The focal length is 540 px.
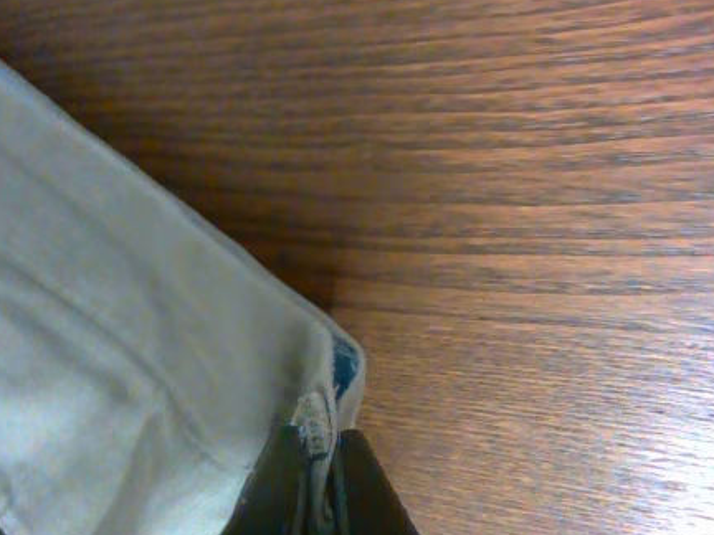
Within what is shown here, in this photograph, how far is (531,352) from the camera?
114mm

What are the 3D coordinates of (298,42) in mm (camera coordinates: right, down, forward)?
(-13, -48, 113)

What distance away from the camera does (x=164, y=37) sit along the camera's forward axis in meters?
0.122

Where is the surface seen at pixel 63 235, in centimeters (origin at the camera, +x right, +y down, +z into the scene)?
(-7.0, -0.8, 12.2)

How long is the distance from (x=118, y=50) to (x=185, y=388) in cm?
8.3

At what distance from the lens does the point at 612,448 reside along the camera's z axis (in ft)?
0.374

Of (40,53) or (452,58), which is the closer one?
(452,58)

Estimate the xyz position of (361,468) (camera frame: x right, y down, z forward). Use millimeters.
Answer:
(0, 28, 76)

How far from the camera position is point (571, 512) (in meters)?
0.120

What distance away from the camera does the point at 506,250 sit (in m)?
0.111

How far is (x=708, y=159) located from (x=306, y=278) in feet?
0.267

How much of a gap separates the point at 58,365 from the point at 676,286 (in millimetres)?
139

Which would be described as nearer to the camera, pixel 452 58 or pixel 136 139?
pixel 452 58

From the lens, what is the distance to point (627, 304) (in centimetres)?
10.7

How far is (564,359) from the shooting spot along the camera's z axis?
11.3 centimetres

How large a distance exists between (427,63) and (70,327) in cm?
10.3

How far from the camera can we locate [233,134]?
12.2 centimetres

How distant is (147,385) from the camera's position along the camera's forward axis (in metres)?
0.123

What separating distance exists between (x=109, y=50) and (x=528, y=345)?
0.119 meters

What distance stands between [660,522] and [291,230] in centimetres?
9.9
